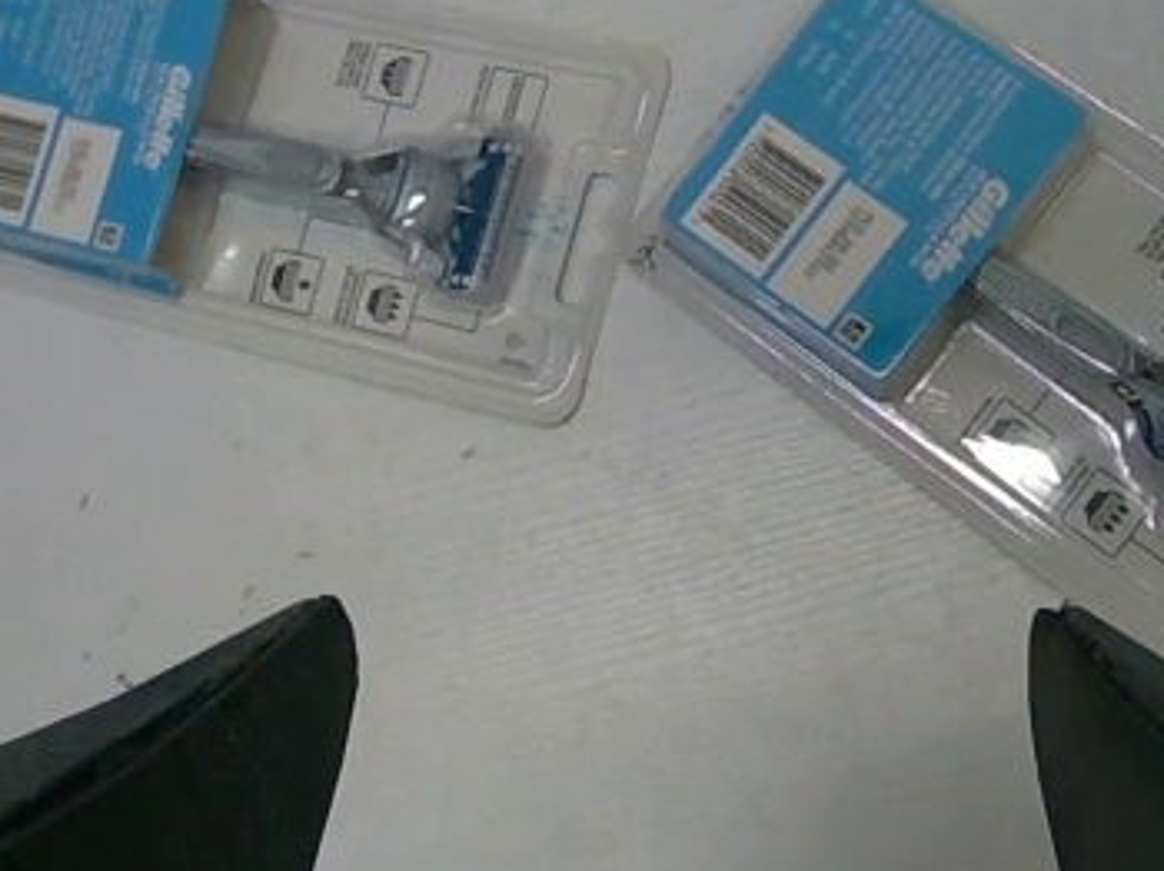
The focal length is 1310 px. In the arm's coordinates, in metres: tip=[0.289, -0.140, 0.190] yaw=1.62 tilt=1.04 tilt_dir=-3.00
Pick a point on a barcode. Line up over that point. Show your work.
Barcode: at (779, 177)
Spot straight below the gripper: (835, 649)
Gap right in the image ≈ -0.012 m
Gap up in the image ≈ 0.111 m
Image right, in the arm's axes = (cos(yaw), sin(yaw)) = (cos(1.62), sin(1.62)) = (-0.049, 0.999)
Image up, in the arm's axes = (-sin(yaw), cos(yaw)) = (-0.999, -0.049)
Move = gap right × image right + gap up × image up = -0.012 × (-0.049, 0.999) + 0.111 × (-0.999, -0.049) = (-0.110, -0.017) m
Goal = tip + move = (0.289, -0.140) + (-0.110, -0.017) = (0.179, -0.157) m
Distance to move = √((-0.110)² + (-0.017)²) = 0.111 m
Lined up already (within 0.02 m)? 0.111 ≥ 0.02, so no
